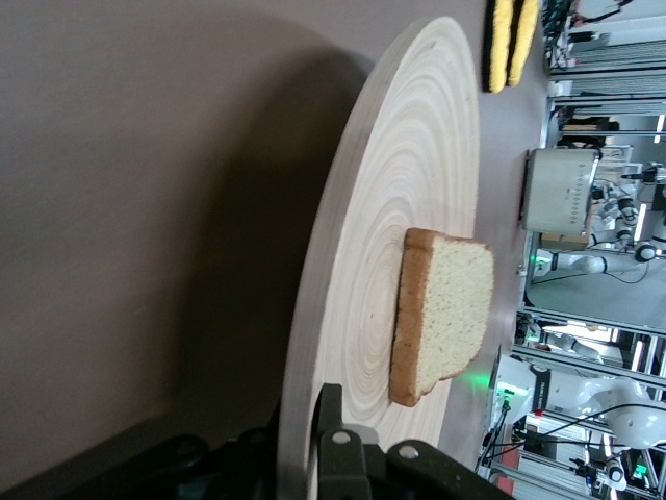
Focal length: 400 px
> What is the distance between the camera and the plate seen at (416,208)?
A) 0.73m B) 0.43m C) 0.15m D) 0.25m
D) 0.25m
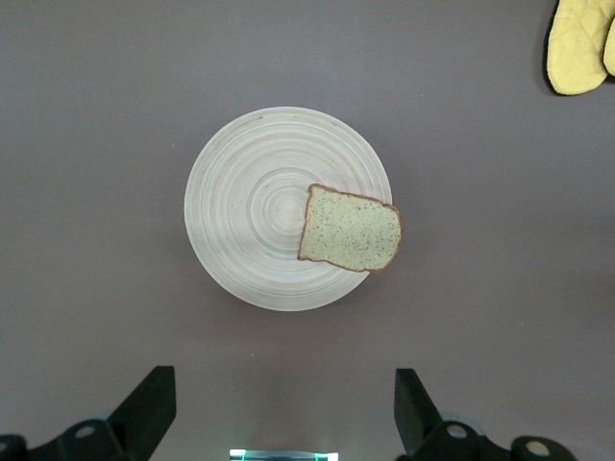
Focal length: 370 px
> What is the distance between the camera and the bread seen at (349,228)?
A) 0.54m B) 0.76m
A) 0.54m
